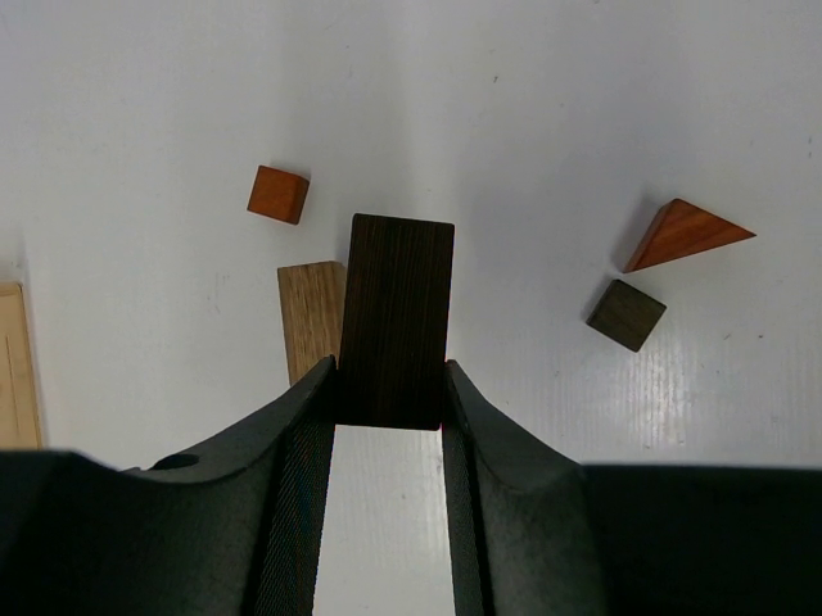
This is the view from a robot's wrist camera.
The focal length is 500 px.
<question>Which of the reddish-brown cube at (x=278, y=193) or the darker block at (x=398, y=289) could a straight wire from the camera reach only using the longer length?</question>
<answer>The reddish-brown cube</answer>
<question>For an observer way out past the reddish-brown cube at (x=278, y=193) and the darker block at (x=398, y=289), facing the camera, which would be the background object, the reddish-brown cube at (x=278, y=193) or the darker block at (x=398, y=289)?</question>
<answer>The darker block</answer>
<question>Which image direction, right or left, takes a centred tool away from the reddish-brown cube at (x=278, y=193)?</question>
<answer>Right</answer>
